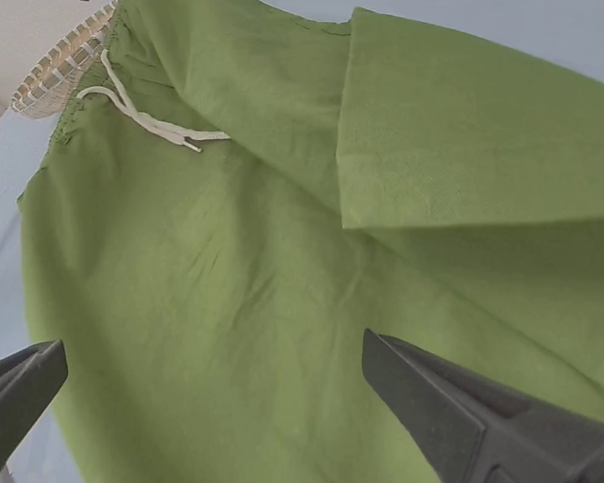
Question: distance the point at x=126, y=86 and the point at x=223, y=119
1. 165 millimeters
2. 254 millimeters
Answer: 1

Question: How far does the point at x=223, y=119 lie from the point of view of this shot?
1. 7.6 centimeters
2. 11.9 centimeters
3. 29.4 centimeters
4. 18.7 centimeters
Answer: 4

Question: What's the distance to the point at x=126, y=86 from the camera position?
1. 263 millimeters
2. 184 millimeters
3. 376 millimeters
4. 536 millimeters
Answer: 1

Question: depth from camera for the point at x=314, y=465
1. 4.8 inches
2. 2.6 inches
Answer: 1

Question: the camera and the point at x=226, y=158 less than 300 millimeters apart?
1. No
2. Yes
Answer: 2

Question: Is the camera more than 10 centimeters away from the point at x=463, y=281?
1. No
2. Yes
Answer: 2

